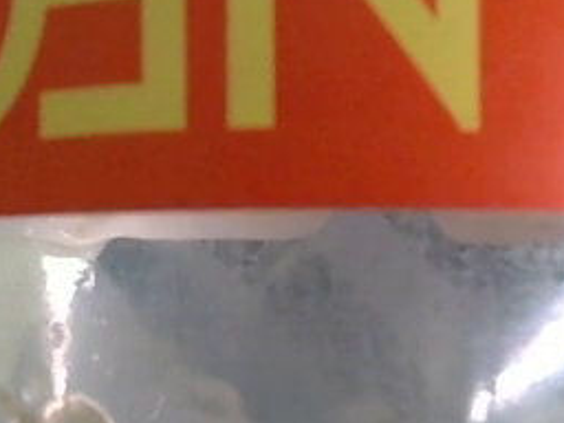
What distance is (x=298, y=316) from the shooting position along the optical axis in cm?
5.4

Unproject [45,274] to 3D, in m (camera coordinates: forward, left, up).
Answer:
(0.058, 0.016, -0.004)

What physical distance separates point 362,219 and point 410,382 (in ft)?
0.036

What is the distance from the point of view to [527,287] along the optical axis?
5.5cm

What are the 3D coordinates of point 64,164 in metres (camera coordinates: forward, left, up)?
(0.055, 0.014, 0.003)

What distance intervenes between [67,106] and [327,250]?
1.8 cm

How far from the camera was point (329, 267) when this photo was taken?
0.174 ft

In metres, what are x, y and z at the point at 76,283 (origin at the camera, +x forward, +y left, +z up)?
(0.057, 0.014, -0.005)

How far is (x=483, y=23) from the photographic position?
4.9 centimetres

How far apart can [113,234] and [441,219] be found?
2.0cm

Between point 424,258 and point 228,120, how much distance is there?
1.4 cm

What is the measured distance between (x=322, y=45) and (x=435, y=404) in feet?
0.077

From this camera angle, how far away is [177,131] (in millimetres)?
52

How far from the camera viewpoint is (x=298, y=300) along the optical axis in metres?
0.054

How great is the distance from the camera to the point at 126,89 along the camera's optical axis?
53 mm

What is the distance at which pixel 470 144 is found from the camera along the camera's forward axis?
1.99 inches

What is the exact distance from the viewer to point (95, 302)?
57 mm

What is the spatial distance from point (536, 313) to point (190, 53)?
27 millimetres
